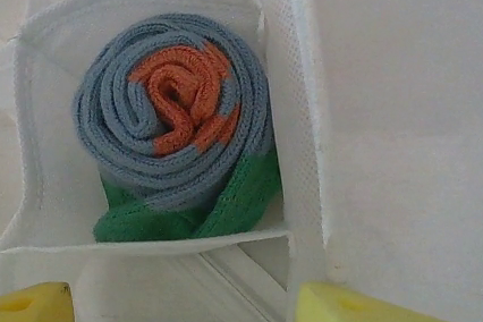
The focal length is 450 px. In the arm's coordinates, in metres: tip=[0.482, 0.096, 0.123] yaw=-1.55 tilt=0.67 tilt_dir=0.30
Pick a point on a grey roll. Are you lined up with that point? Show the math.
Grey roll: at (172, 118)
Spot straight below the gripper: (234, 263)
Offset right in the image ≈ -0.008 m
Offset up in the image ≈ 0.046 m
Image right, in the arm's axes = (cos(yaw), sin(yaw)) = (cos(-1.55), sin(-1.55)) = (0.021, -1.000)
Image up, in the arm's axes = (-sin(yaw), cos(yaw)) = (1.000, 0.021)
Move = offset right × image right + offset up × image up = -0.008 × (0.021, -1.000) + 0.046 × (1.000, 0.021) = (0.046, 0.009) m
Goal = tip + move = (0.482, 0.096) + (0.046, 0.009) = (0.528, 0.105) m
Length of the move = √(0.046² + 0.009²) = 0.047 m
Lined up (within 0.02 m)? 0.047 ≥ 0.02, so no
